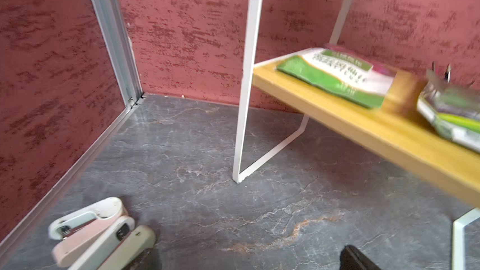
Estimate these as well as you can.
If the gripper moves left in the camera's view, relative to the stapler located at column 93, row 235 is it heading toward it or away from it?
A: toward it B: away from it
Answer: A
To tow the seed bag located at column 471, row 119 closer to the centre of the photo, which side of it should the rope be tied to, right or left?
A: right B: left
Answer: B
